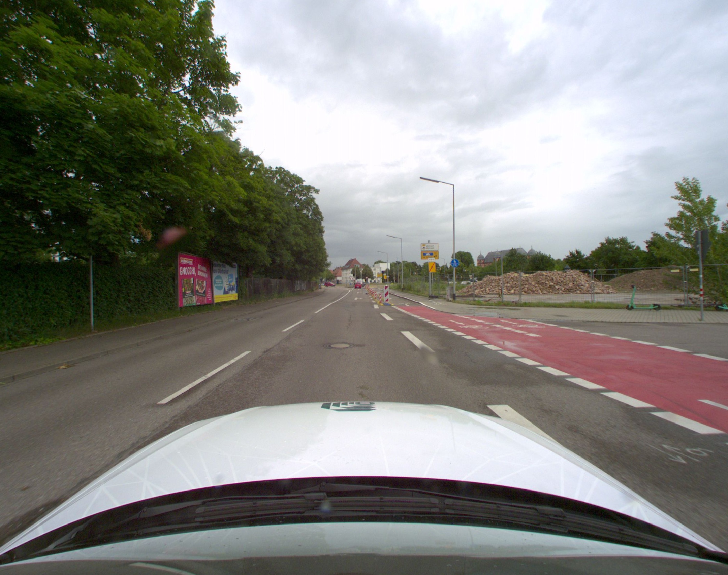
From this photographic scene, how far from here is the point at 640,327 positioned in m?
10.3

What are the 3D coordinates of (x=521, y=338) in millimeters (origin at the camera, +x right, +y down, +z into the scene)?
(3848, 1241, 8415)

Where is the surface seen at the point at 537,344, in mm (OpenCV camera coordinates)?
(3844, 1259, 7664)

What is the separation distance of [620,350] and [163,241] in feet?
47.0

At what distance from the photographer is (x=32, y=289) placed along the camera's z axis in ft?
26.2

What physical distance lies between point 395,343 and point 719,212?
1962 cm

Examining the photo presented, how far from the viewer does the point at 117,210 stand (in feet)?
24.9

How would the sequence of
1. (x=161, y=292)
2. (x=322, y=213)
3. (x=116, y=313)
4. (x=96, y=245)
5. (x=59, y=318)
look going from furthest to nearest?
(x=322, y=213) → (x=161, y=292) → (x=116, y=313) → (x=59, y=318) → (x=96, y=245)

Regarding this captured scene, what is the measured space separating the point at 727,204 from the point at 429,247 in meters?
17.7

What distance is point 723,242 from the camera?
1764 centimetres

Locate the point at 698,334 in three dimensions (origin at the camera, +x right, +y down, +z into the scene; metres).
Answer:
(8.56, 1.17, 9.05)

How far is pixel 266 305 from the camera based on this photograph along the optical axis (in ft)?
67.2

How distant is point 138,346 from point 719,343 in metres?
13.5

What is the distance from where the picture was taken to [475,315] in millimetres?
14469

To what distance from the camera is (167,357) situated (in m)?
6.61

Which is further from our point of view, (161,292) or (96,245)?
(161,292)

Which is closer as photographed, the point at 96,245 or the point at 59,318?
the point at 96,245

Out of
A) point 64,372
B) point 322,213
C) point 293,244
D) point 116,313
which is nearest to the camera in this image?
point 64,372

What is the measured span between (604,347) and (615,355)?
0.80 metres

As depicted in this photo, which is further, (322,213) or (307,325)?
(322,213)

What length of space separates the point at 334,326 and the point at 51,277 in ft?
26.8

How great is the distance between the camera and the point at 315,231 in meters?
45.6

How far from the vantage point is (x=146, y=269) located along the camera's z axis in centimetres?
1320
